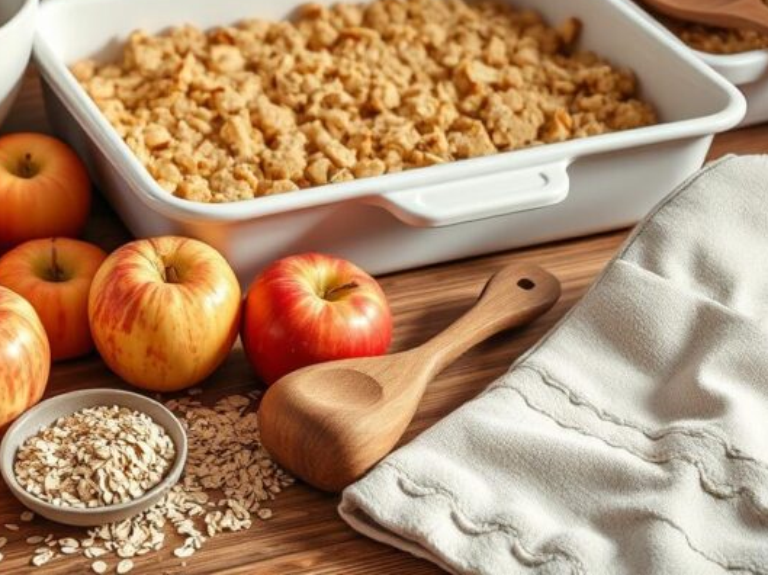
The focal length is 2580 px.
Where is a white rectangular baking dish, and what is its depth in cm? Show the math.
Pixel: (402, 196)
Endpoints: (45, 95), (729, 125)
Size in pixels = √((729 − 45)² + (125 − 95)²) = 685 px
Real size ≈ 38.8 cm
Depth = focal length × real size ÷ size in pixels = 2580 × 38.8 ÷ 685 = 146.1 cm
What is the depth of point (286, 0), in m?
1.598
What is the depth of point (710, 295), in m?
1.366
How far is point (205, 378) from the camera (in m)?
1.369
